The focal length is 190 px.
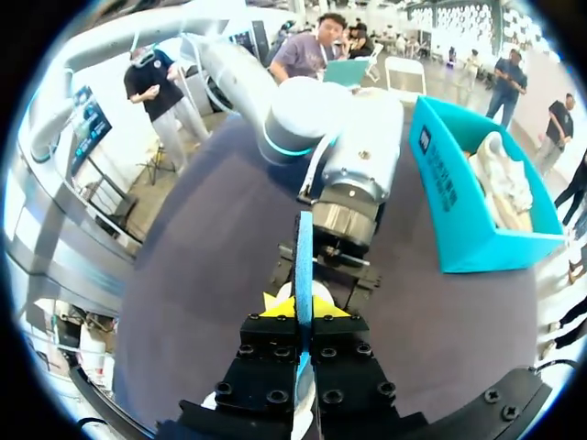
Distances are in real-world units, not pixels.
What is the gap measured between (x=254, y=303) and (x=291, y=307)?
197 millimetres

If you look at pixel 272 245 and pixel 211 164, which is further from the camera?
pixel 211 164

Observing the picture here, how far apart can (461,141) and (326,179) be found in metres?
0.47

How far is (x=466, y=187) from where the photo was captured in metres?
0.19

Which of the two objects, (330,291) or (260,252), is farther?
(260,252)

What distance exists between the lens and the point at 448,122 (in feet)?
1.14

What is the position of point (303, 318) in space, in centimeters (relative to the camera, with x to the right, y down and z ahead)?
(-0.2, 4.8, 9.2)

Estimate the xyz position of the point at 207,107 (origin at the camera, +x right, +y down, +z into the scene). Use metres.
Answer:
(-1.706, -2.038, 2.570)

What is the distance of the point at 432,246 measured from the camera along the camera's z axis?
0.923ft

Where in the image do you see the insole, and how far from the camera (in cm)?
(303, 261), 9.7 cm

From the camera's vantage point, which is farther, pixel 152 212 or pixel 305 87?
pixel 152 212

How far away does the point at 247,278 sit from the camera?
29.4 centimetres

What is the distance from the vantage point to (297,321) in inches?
3.60

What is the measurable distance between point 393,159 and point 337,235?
148 millimetres

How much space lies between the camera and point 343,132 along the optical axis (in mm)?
238

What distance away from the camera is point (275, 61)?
103.3 centimetres

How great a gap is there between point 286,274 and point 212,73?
412mm

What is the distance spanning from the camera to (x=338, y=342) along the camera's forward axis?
0.242ft
